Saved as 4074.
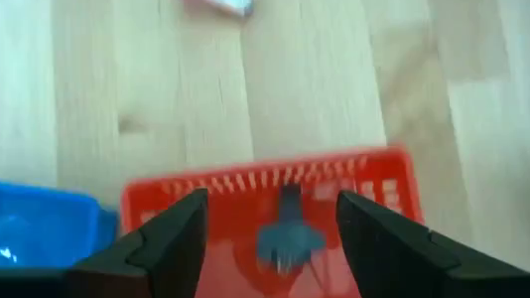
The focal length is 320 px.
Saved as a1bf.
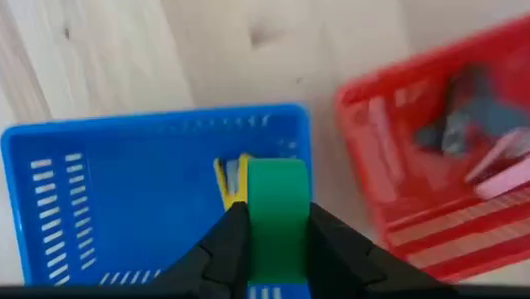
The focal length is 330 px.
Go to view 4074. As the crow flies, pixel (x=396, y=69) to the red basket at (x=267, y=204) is 132mm.
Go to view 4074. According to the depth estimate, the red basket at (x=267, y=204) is 219mm from the camera.
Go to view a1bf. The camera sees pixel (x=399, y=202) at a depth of 221mm.
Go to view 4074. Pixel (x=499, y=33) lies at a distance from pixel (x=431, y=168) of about 111mm.
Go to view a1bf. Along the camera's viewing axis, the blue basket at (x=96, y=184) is 213mm out.
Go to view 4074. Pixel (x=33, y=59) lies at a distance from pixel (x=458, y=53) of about 311mm.
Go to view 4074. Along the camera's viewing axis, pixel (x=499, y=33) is 239mm out.
